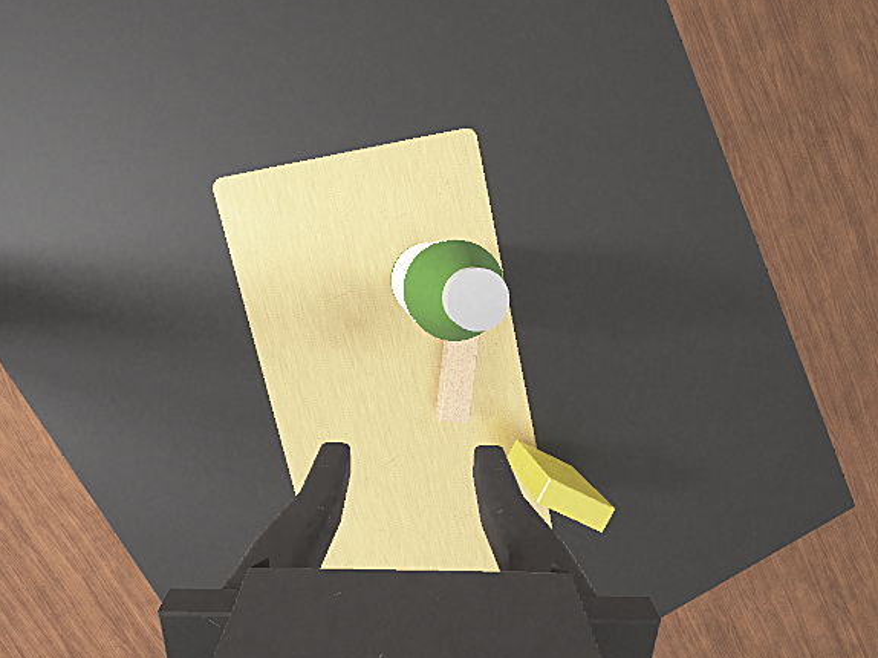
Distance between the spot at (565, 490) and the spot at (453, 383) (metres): 0.11
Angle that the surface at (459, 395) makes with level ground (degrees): 0
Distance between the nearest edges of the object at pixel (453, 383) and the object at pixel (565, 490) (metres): 0.05
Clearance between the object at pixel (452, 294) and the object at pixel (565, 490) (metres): 0.13
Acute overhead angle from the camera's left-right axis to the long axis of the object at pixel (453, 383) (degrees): 83
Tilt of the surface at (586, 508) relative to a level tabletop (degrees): 0
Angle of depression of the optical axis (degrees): 77
